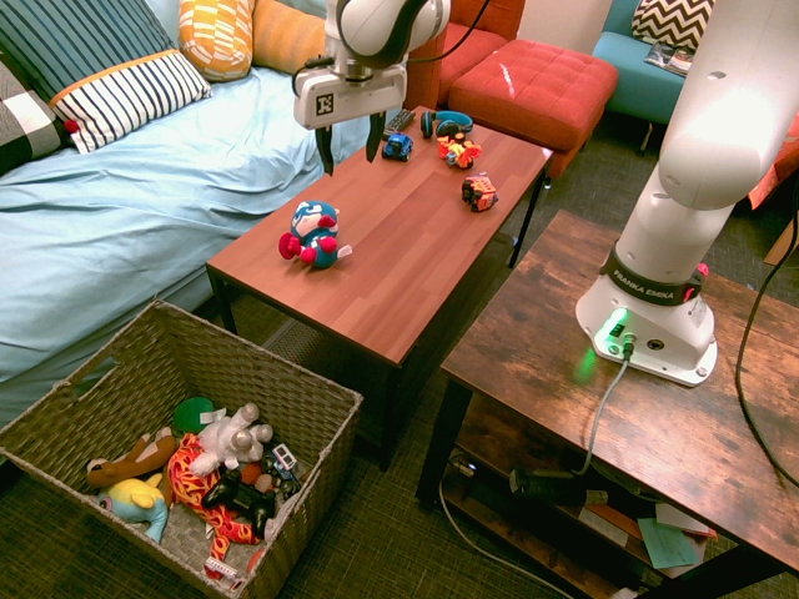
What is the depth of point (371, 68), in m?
0.622
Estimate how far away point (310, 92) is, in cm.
72.4
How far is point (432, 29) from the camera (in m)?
0.653
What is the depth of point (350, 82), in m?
0.749
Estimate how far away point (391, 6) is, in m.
0.559
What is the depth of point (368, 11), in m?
0.567
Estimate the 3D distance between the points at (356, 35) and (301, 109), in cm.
18.3
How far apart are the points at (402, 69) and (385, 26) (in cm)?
22.9
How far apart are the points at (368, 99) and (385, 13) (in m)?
0.236
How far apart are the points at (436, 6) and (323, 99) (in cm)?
21.0
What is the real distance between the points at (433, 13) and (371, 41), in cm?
11.5
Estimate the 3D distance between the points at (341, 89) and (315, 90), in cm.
4.9
